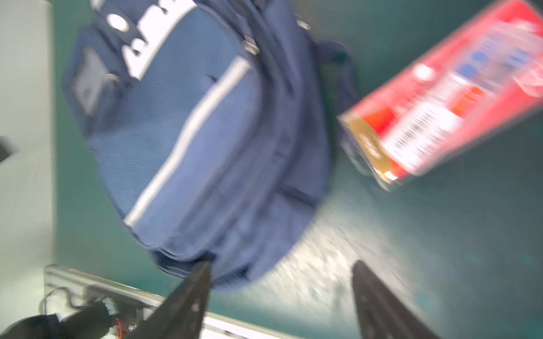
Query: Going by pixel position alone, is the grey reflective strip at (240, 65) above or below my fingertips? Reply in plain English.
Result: The grey reflective strip at (240, 65) appears above the fingertips in the 2D image.
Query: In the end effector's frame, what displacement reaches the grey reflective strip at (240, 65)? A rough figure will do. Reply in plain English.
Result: 29 mm left, 86 mm up and 118 mm forward from the fingertips.
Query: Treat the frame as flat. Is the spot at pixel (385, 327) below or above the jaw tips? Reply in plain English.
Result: The spot at pixel (385, 327) appears below the jaw tips in the frame.
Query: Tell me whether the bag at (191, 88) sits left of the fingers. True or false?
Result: True.
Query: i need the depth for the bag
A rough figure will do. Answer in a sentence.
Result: The bag sits about 182 mm away.
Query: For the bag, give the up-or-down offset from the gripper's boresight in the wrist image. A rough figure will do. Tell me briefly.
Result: 67 mm up.
